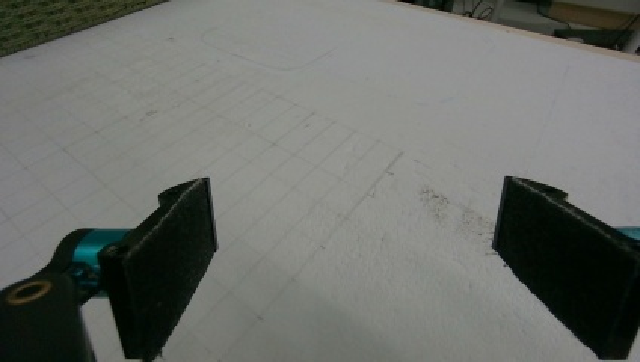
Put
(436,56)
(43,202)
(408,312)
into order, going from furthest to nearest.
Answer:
(436,56) → (43,202) → (408,312)

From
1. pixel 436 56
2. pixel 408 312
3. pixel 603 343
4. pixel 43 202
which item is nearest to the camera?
pixel 603 343

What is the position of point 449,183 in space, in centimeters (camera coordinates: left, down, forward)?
(-8.2, 0.2, 20.8)

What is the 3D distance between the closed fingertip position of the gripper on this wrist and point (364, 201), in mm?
88

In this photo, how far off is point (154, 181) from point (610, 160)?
0.305 m

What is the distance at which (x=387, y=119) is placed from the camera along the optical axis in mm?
255

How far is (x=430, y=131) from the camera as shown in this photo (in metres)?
0.245

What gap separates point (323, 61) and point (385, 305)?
245mm

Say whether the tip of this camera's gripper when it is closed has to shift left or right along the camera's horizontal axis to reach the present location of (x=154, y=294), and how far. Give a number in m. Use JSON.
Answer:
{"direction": "left", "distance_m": 0.043}

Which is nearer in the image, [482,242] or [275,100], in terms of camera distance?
[482,242]

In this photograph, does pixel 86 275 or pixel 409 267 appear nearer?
pixel 86 275

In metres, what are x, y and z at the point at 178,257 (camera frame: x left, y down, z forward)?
(0.034, 0.019, 0.079)

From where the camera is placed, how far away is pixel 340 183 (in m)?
0.209

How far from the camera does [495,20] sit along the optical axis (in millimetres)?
1638

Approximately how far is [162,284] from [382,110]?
0.735 ft

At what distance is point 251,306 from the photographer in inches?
6.06

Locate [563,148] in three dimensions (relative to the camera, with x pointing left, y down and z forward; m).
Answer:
(-0.174, -0.023, 0.232)

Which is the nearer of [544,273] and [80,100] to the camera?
[544,273]

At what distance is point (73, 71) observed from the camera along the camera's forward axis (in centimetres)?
31.0

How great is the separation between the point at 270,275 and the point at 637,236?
138 mm

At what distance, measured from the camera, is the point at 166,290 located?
7.3 centimetres

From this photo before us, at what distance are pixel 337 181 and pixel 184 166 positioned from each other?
4.04 inches

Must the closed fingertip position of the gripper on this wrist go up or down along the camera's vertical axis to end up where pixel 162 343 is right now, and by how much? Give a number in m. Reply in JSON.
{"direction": "down", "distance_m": 0.029}

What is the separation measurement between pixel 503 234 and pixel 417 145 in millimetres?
146

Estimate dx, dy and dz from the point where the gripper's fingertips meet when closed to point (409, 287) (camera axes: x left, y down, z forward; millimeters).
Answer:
(-35, 46, 48)

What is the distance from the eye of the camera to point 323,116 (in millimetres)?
258

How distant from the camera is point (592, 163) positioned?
221 mm
